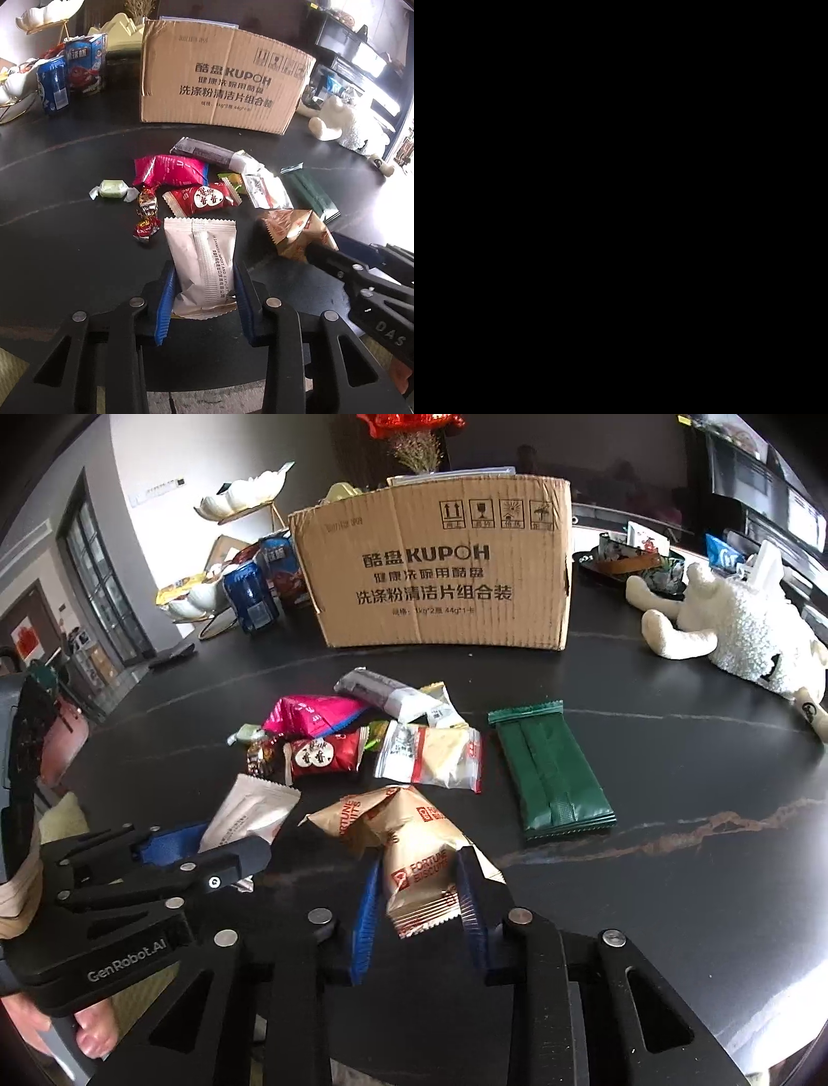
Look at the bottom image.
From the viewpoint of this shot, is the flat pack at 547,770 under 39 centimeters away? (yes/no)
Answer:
Yes
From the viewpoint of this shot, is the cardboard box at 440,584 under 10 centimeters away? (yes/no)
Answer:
No
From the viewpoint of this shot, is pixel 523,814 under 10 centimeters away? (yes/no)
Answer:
No
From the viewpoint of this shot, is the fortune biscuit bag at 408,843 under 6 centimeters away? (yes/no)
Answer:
No
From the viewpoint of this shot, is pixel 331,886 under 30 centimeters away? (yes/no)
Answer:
Yes
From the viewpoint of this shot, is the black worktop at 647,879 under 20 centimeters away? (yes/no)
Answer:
Yes
